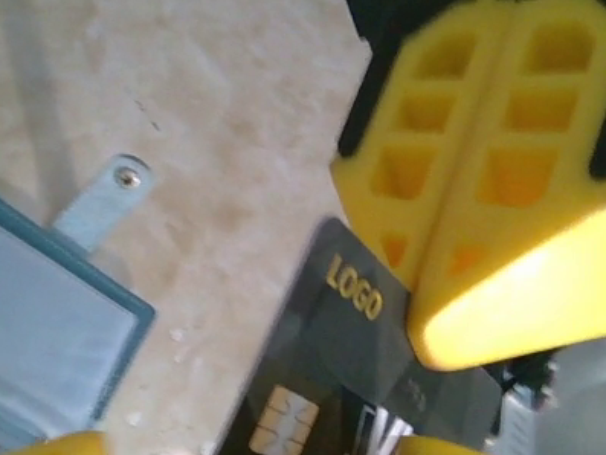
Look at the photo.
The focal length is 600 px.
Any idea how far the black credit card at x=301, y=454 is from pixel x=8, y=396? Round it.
18 cm

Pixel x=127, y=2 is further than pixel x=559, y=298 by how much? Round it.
27 cm

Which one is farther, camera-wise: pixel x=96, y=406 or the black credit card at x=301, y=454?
pixel x=96, y=406

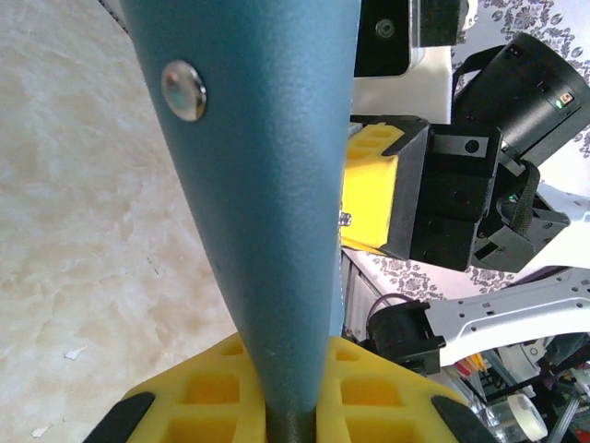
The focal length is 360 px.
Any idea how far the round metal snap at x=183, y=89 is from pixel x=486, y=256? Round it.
27 cm

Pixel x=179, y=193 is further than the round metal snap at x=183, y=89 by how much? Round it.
42 cm

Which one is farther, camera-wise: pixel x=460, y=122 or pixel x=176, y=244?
pixel x=176, y=244

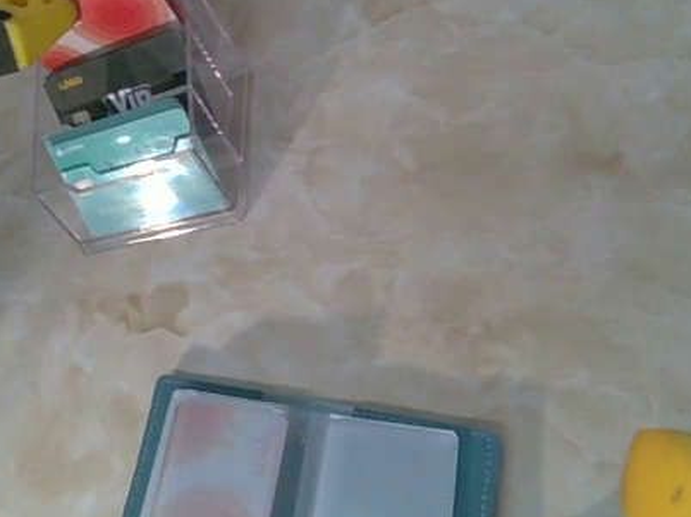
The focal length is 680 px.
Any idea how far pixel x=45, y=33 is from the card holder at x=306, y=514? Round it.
24 cm

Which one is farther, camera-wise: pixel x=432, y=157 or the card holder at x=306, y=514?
pixel x=432, y=157

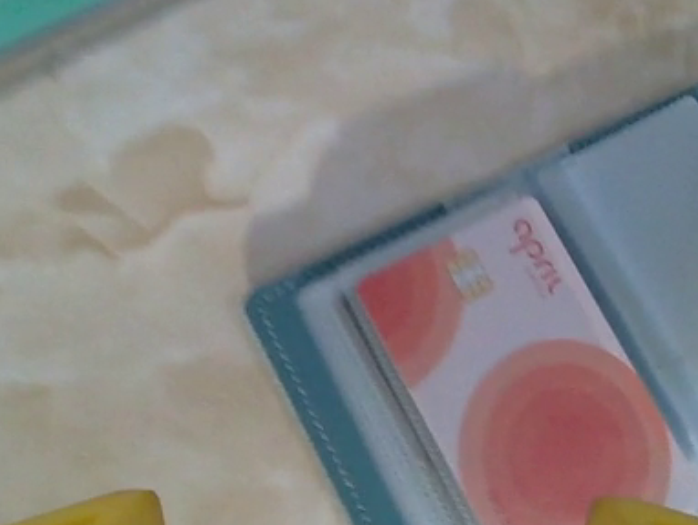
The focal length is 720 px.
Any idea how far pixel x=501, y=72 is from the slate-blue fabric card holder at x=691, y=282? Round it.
8 cm

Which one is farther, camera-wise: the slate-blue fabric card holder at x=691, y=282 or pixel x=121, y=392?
the slate-blue fabric card holder at x=691, y=282

